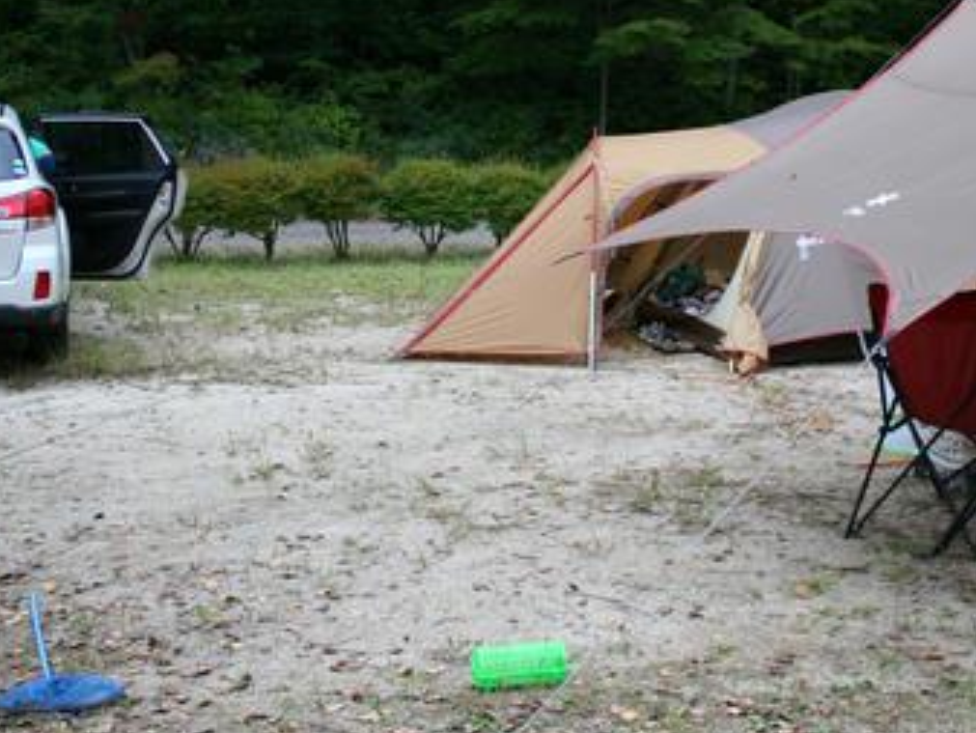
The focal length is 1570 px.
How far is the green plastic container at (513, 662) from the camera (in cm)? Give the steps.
Edge pixels: (470, 669), (569, 662)
Real size ≈ 27.7 cm
Size in pixels = sqrt((569 - 470)^2 + (669 - 662)^2) = 99 px
Distance from the camera = focal length * real size / size in pixels = 1570 * 27.7 / 99 = 439.3 cm
